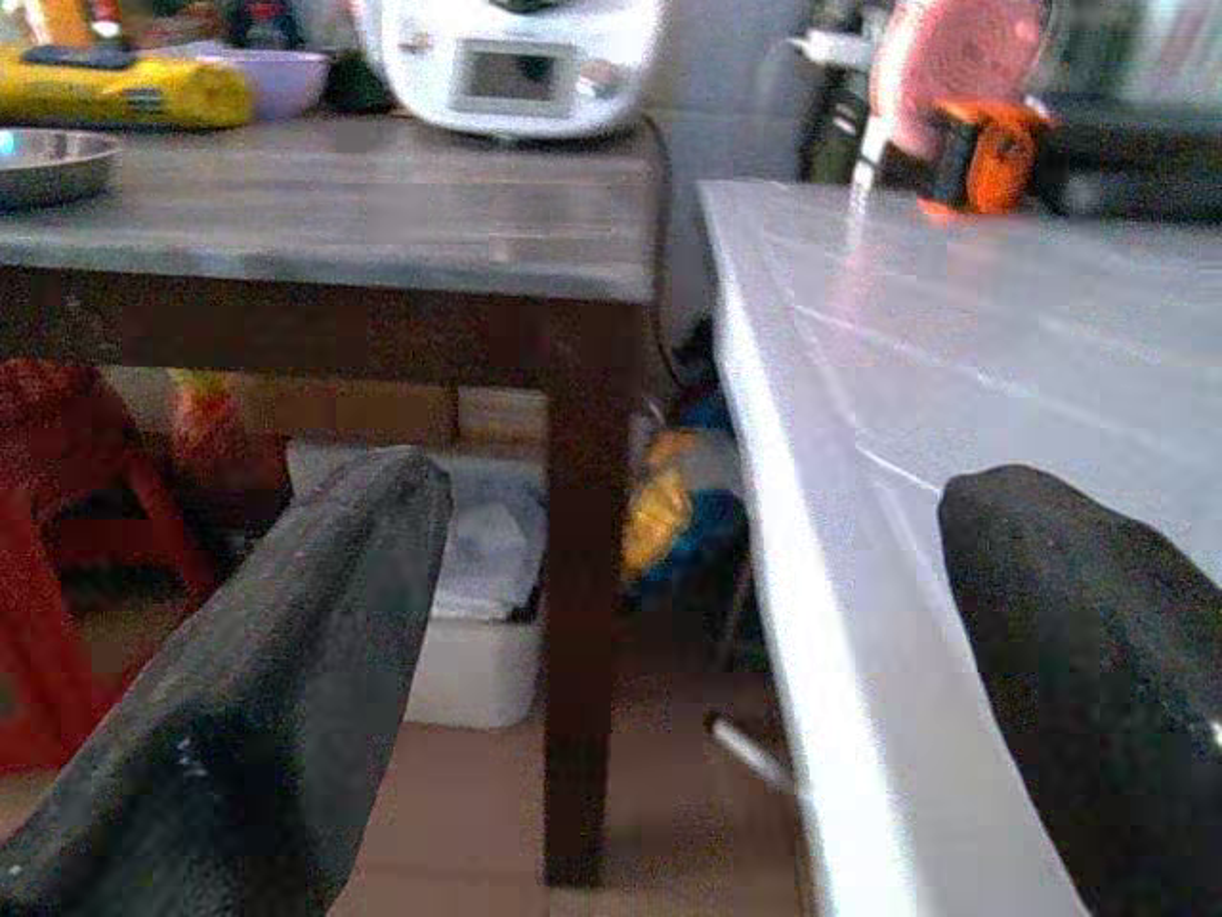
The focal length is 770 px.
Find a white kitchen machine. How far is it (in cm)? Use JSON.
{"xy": [499, 67], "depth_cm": 78.4}
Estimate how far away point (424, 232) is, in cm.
51.2
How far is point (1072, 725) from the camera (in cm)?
7.4
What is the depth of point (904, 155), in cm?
71.5
